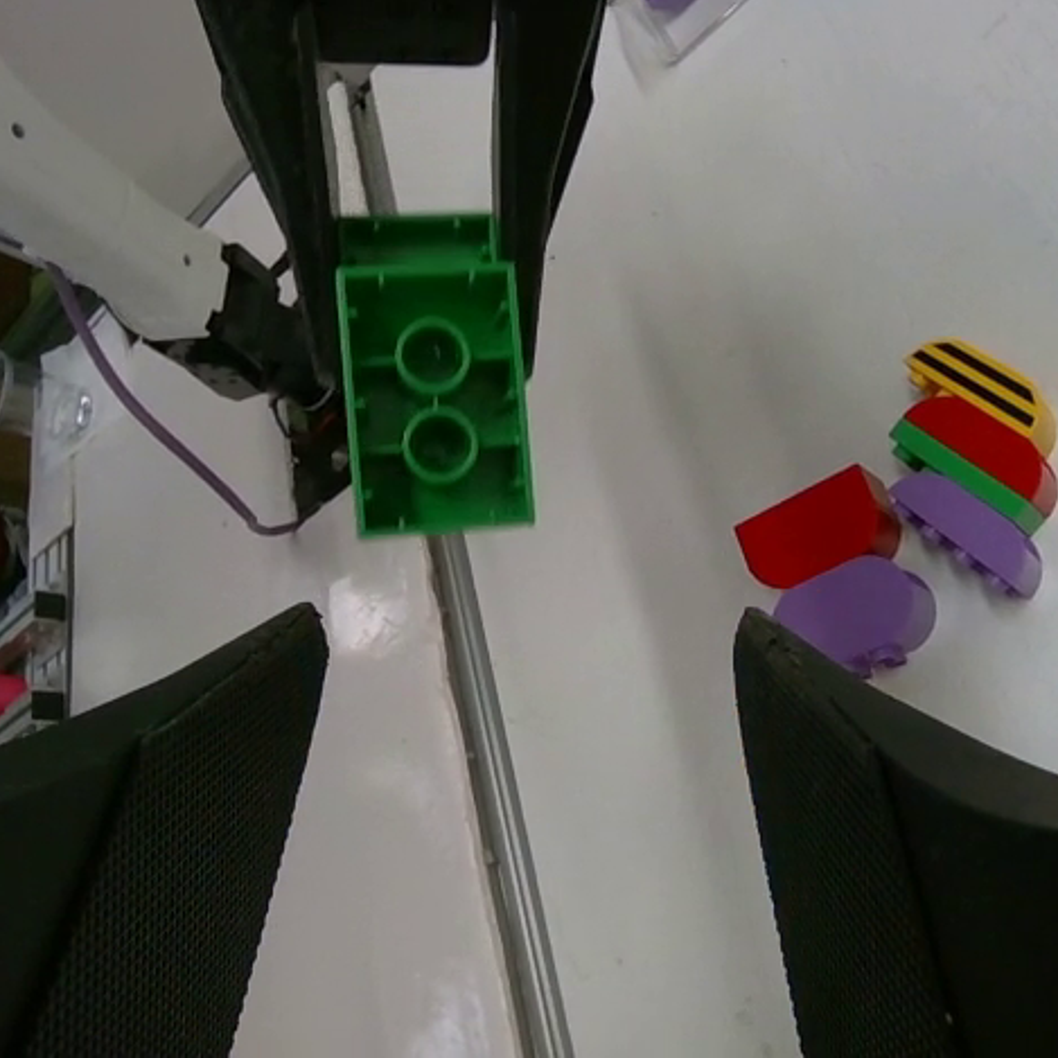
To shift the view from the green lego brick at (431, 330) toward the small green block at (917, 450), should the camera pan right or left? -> right
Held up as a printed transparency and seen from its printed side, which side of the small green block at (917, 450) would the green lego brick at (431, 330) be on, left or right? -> left
